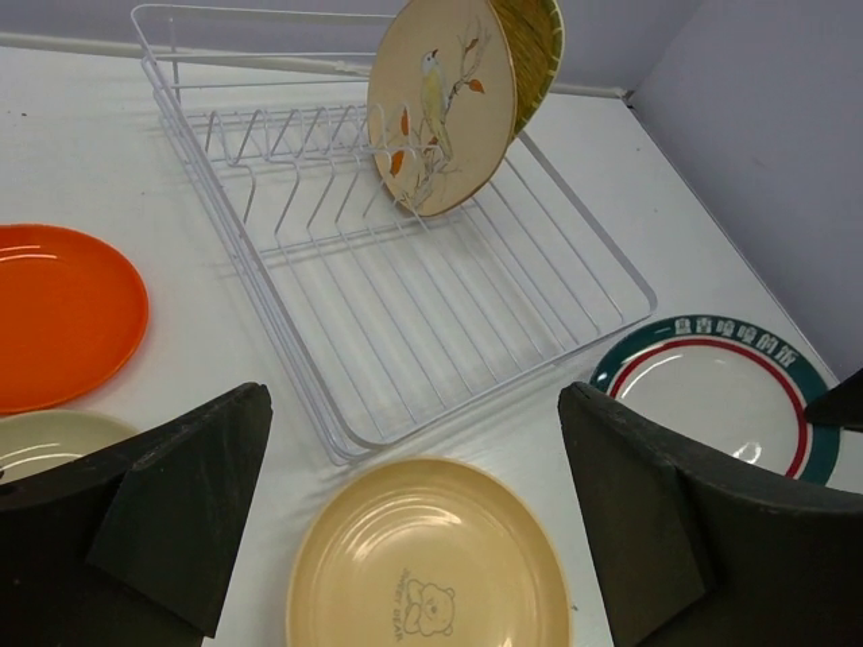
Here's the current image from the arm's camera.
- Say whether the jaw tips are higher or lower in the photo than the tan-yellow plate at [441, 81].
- lower
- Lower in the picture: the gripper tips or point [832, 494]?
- point [832, 494]
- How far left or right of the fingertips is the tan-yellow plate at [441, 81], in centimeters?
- right 1.3 centimeters
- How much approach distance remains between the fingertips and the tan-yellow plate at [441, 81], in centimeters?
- approx. 40.6 centimeters
